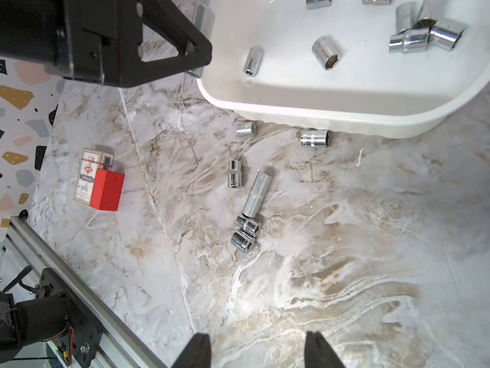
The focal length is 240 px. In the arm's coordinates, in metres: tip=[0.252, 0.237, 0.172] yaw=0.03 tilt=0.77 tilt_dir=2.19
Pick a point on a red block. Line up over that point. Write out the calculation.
Red block: at (106, 190)
Spot straight below the gripper: (338, 287)
Offset right in the picture ~ -0.340 m
Offset up in the picture ~ 0.114 m
Picture right, in the arm's axes = (cos(yaw), sin(yaw)) = (cos(0.03), sin(0.03)) = (1.000, 0.030)
Picture up, in the arm's axes = (-sin(yaw), cos(yaw)) = (-0.030, 1.000)
Move = offset right * picture right + offset up * picture up = -0.340 * (1.000, 0.030) + 0.114 * (-0.030, 1.000) = (-0.343, 0.104) m
New position = tip + move = (0.252, 0.237) + (-0.343, 0.104) = (-0.091, 0.341) m
Length of the move = sqrt((-0.343)**2 + 0.104**2) = 0.358 m
Lined up before moving (within 0.02 m)? 0.358 >= 0.02, so no
